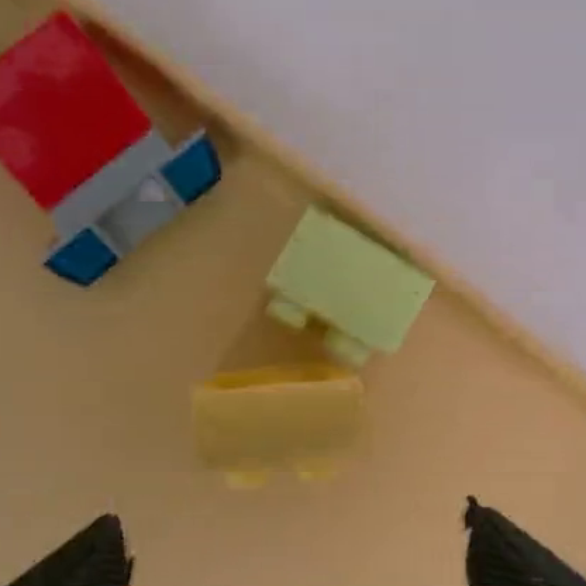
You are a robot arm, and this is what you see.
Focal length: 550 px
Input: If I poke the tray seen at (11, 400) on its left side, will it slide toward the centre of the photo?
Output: Yes
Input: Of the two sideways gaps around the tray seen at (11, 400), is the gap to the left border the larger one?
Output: No
